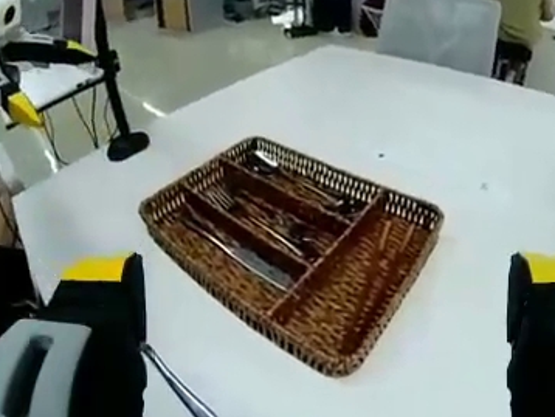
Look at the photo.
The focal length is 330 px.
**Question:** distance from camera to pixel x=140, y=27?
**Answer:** The depth of pixel x=140, y=27 is 538.5cm.

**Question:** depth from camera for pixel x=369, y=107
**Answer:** The camera's distance to pixel x=369, y=107 comes out to 72.8cm.

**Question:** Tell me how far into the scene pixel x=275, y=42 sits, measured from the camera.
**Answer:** Pixel x=275, y=42 has a depth from the camera of 384.6cm.

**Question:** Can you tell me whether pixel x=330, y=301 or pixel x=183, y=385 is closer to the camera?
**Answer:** Between pixel x=330, y=301 and pixel x=183, y=385, the one closer to the camera is pixel x=183, y=385.

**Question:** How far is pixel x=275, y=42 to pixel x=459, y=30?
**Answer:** The direct distance between pixel x=275, y=42 and pixel x=459, y=30 works out to 343.6cm.

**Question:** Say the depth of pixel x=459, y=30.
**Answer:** The picture puts pixel x=459, y=30 at a depth of 85.3cm.

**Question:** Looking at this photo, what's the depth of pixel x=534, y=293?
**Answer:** The distance between the lens and pixel x=534, y=293 is 7.2cm.

